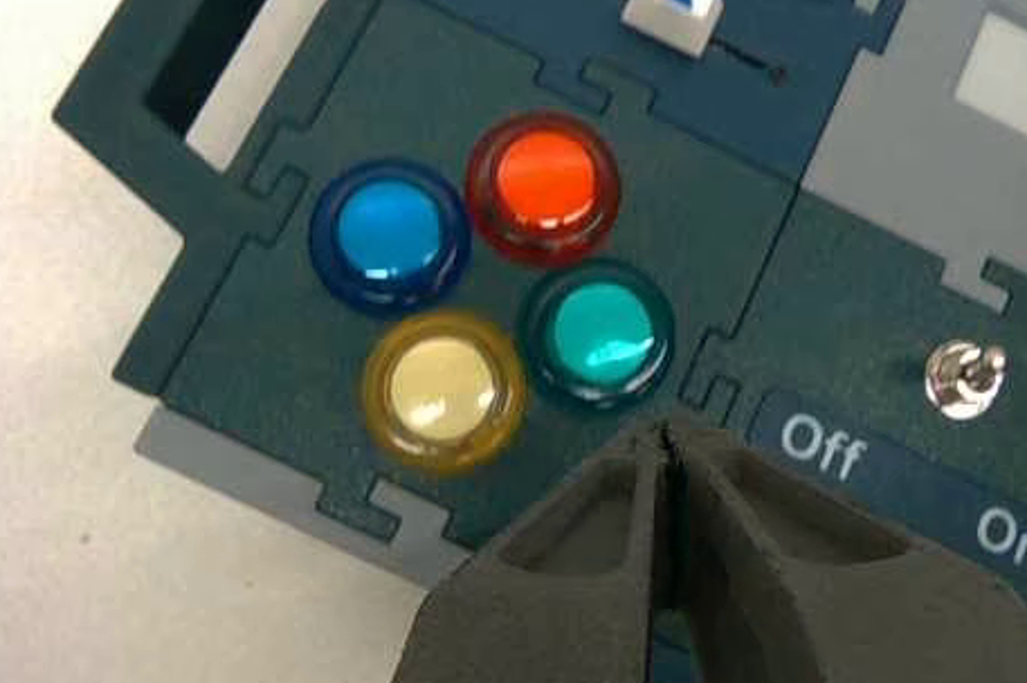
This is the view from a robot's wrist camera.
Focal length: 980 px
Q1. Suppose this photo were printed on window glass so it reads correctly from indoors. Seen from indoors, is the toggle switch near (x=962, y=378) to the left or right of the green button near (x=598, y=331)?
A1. Right.

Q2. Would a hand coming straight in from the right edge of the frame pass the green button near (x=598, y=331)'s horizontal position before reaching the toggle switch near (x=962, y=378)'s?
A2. No.

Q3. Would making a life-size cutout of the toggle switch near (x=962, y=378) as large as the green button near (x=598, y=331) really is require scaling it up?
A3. Yes.

